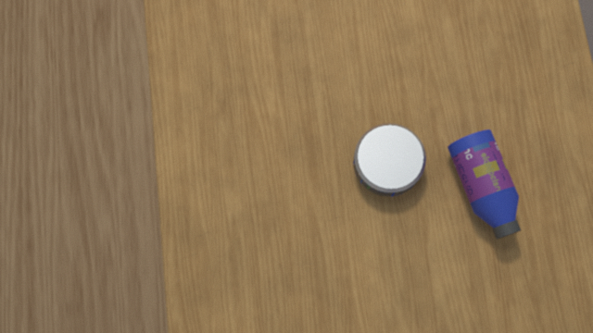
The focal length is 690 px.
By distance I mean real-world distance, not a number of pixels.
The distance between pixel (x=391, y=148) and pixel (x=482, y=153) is 0.104 m.
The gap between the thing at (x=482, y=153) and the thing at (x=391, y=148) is 0.028 m.
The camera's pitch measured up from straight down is 13 deg.
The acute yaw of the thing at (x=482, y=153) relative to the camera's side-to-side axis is 71 deg.
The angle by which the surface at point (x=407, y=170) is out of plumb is 90 deg.
